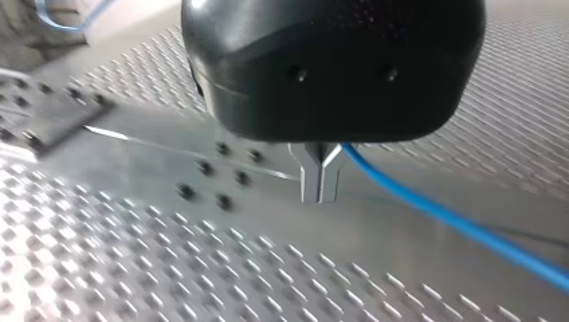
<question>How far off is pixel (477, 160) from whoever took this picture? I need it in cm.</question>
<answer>34.0 cm</answer>
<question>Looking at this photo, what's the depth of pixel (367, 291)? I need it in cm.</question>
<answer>23.0 cm</answer>
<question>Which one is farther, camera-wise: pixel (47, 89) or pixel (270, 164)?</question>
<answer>pixel (47, 89)</answer>
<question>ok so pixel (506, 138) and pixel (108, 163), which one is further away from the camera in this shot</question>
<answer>pixel (506, 138)</answer>
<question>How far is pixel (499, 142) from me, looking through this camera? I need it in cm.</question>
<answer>36.2 cm</answer>
